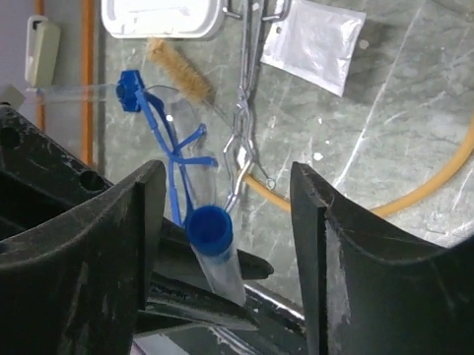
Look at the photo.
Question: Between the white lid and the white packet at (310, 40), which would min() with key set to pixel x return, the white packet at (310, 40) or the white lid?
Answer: the white lid

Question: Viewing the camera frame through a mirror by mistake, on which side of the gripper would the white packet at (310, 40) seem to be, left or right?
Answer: left

